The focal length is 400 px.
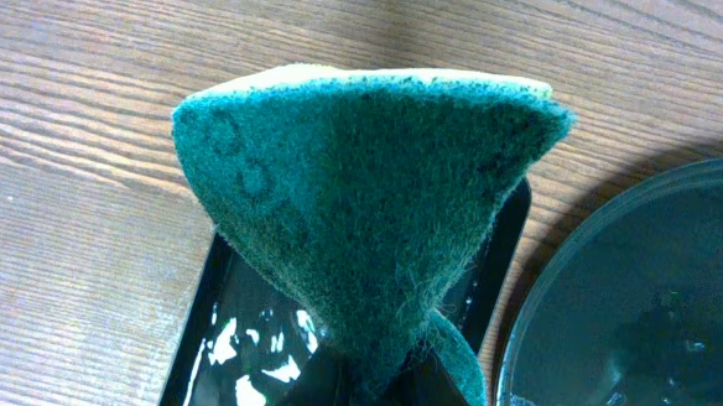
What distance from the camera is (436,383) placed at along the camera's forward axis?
0.064 metres

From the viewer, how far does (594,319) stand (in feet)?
0.955

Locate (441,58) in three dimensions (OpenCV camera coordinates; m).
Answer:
(0.059, -0.106, 0.293)

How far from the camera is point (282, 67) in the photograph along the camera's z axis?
0.295m

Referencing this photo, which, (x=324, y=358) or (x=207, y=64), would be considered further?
(x=207, y=64)

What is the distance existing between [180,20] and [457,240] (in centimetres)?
30.2

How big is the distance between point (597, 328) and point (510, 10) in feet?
0.802

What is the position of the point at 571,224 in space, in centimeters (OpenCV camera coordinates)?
(15.7, 1.6, 29.6)

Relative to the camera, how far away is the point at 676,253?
0.956 feet

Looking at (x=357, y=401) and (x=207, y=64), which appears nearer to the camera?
(x=357, y=401)

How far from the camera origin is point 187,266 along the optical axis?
299 mm

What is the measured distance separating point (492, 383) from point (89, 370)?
298 mm

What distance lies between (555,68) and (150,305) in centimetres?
34.7

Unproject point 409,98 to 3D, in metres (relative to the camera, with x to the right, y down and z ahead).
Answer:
(0.008, -0.017, 0.064)

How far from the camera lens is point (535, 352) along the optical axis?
29.1 cm

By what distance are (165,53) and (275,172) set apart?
280 millimetres

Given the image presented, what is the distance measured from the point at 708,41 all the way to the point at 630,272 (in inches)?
7.26

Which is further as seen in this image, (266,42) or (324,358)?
(266,42)

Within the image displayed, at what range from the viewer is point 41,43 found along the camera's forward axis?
0.296 m

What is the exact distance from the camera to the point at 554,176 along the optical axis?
29.5 cm

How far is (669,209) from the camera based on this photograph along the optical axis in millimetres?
289
